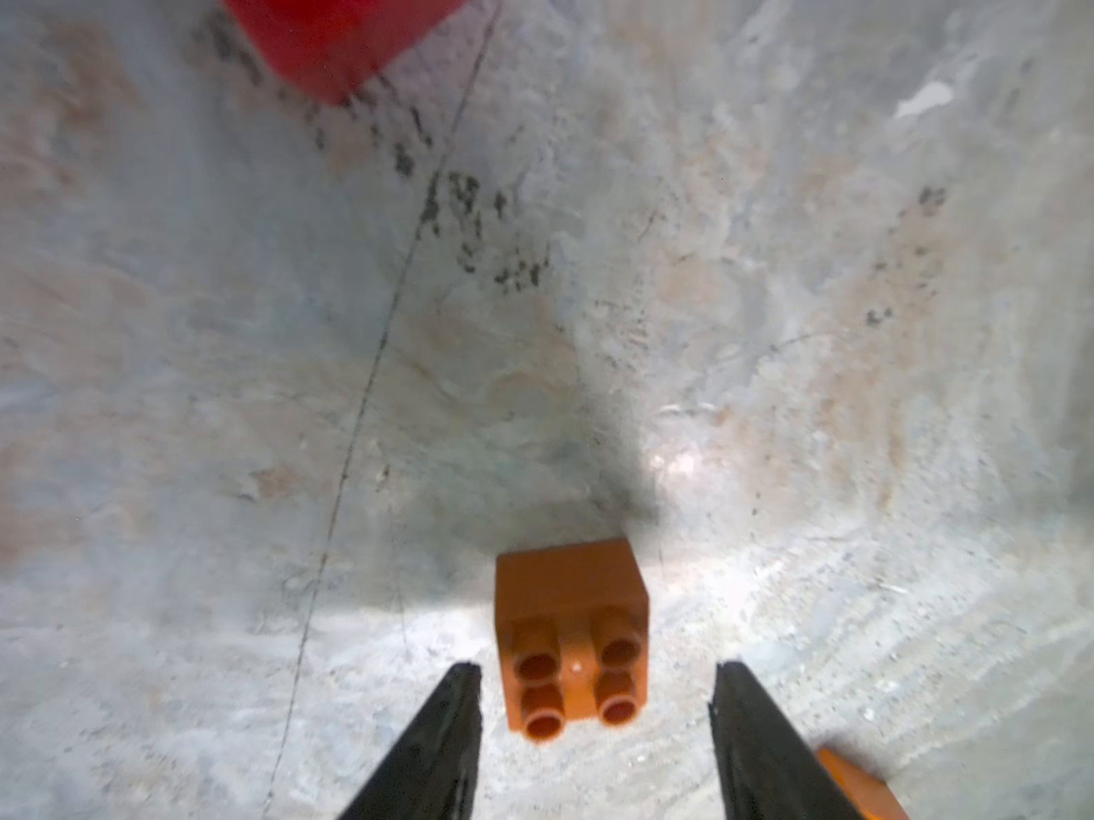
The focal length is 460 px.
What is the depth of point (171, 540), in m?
0.092
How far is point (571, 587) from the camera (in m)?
0.098
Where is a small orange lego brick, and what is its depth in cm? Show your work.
Position in the image: (570, 593)
Edge pixels: (499, 651), (647, 631)
Size in the image = sqrt((647 - 499)**2 + (651 - 631)**2) = 149 px
True size ~ 3.0 cm
Distance from the camera = focal length * true size / size in the image = 460 * 3.0 / 149 = 9.3 cm
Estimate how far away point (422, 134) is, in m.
0.075
